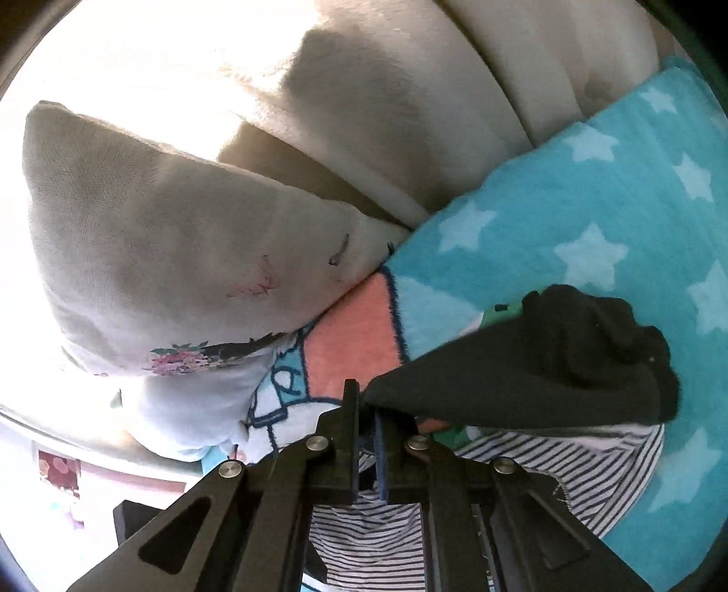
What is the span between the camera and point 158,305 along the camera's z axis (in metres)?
0.141

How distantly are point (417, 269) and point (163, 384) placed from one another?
0.349 metres

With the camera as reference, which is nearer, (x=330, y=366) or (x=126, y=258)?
(x=126, y=258)

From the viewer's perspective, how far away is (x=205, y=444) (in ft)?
1.210

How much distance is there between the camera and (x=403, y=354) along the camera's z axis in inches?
9.26

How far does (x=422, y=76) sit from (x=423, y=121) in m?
0.041

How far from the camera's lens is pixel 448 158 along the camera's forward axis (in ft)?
0.691

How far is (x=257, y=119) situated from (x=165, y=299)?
0.416ft

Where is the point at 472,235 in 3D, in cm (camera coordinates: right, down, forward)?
(9.6, -6.6, 21.9)

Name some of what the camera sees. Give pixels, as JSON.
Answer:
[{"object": "cartoon blanket", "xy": [592, 191]}]

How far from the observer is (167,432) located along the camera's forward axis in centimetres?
32.1

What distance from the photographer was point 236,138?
0.147 metres

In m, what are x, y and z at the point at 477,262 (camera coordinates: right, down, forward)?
(0.095, -0.041, 0.211)

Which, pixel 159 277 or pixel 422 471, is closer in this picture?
pixel 422 471

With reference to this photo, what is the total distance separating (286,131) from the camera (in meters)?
0.147

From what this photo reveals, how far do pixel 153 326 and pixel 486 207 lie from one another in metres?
0.280

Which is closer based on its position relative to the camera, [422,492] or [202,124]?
[422,492]

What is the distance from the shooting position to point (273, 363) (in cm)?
35.0
